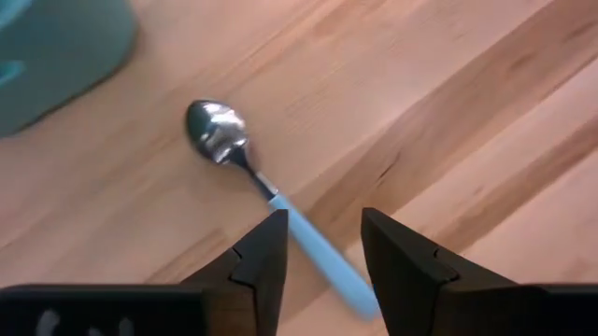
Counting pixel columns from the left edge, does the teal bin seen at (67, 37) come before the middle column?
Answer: Yes.
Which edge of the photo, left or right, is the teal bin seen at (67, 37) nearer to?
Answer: Left.
